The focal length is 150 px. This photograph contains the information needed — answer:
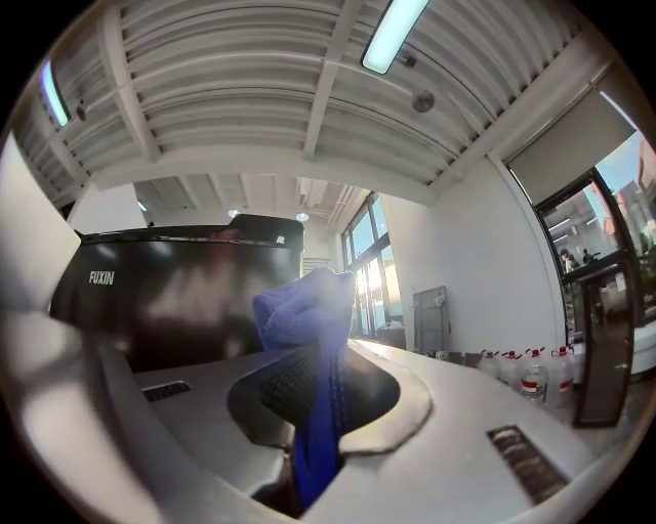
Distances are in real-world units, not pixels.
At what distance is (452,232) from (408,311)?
154.8cm

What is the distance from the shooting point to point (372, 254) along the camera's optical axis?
4.80m

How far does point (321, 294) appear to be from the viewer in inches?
4.14

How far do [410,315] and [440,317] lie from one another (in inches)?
26.84

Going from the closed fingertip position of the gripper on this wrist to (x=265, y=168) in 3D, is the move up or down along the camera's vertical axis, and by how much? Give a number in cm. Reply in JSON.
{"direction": "up", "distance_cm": 109.8}

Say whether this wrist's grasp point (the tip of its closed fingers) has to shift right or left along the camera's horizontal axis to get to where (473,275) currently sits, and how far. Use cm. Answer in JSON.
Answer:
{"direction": "right", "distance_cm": 178.1}

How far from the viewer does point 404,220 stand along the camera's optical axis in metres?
2.87

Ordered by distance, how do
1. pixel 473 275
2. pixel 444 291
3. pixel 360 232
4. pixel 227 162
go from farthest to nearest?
pixel 360 232, pixel 444 291, pixel 473 275, pixel 227 162

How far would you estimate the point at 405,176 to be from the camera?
2.03m

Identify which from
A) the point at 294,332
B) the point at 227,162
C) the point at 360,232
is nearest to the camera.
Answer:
the point at 294,332

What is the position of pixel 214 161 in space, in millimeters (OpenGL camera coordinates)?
(-1302, 1136, -1273)

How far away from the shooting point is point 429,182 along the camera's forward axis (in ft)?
6.91

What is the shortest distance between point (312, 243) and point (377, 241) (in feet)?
10.54

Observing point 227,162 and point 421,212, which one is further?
point 421,212

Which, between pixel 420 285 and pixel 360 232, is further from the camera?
pixel 360 232

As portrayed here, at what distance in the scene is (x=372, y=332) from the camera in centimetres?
442.8

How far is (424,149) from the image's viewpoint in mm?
1548

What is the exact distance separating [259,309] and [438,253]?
2.62 meters

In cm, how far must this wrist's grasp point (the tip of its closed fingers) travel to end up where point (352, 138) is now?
202.0

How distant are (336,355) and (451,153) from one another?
2676 mm

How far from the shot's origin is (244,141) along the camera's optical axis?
133.9cm

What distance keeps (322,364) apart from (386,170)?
2430 mm

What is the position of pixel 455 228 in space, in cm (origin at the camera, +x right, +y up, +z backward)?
(173.2, 50.0, -182.9)

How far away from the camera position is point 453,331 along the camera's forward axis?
5.649 feet

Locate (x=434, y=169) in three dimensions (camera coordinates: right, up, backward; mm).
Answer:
(1488, 1397, -1833)

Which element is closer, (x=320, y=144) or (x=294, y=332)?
(x=294, y=332)

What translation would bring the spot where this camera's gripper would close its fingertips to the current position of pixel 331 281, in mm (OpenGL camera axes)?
(6, 40, -3)
